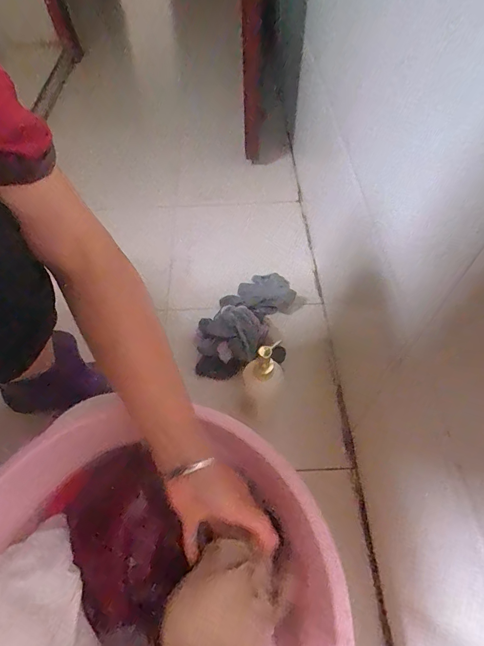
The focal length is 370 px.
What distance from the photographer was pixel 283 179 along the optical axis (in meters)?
0.898

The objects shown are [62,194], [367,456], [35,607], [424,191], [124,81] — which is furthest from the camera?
[124,81]

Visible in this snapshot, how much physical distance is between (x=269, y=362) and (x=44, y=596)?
33.5cm

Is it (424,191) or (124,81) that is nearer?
(424,191)

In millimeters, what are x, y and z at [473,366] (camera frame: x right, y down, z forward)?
(319, 60, 506)

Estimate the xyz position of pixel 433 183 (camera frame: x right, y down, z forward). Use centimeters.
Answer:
(25.7, -18.7, 49.1)

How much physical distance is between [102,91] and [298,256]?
914 millimetres

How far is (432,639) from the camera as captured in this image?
1.060 feet

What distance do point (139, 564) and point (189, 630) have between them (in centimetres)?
9.6

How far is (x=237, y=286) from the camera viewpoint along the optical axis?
728 millimetres

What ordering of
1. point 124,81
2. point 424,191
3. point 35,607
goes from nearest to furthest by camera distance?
1. point 35,607
2. point 424,191
3. point 124,81

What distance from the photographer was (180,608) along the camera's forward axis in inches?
13.96

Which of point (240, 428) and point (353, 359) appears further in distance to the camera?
point (353, 359)

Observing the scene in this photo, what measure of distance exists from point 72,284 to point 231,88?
2.383ft

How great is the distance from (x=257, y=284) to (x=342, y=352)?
0.206 m

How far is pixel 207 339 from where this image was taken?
0.621m

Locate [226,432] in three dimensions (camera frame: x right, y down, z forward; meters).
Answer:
(-0.017, 0.123, 0.415)

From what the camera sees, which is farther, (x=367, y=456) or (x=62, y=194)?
(x=367, y=456)

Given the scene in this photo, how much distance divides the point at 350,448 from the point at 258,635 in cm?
28.4

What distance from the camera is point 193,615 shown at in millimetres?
352

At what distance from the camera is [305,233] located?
0.812m

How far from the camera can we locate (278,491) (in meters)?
0.394

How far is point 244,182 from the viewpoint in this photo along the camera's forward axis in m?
0.890
